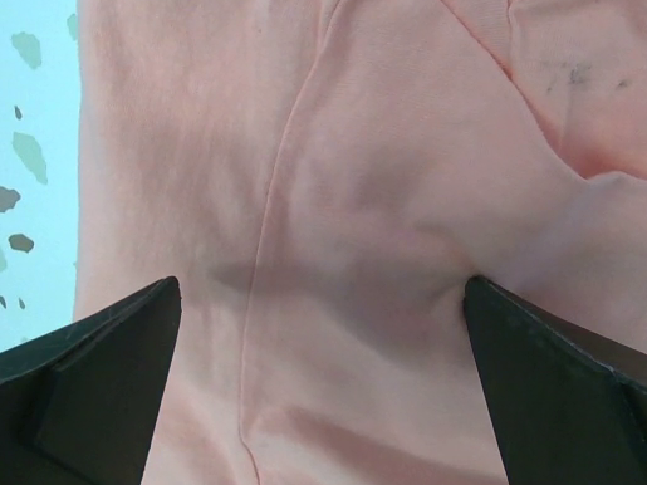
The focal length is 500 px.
What's the camera's distance to the surface at (x=315, y=249) (centimetres)? Round it. Number only. 17
Say the depth of the surface at (x=215, y=108). (Unit: centimetres) Round it. Number only. 16
How much distance separates the camera from the surface at (x=132, y=83) (centimetres)? Round it. Number only. 17
Which is nearer to the camera, would you say: the surface at (x=292, y=122) or the surface at (x=628, y=67)? surface at (x=628, y=67)
How far into the scene is the surface at (x=268, y=269), counting from the camera (centimetres)? Round it. Number only. 17
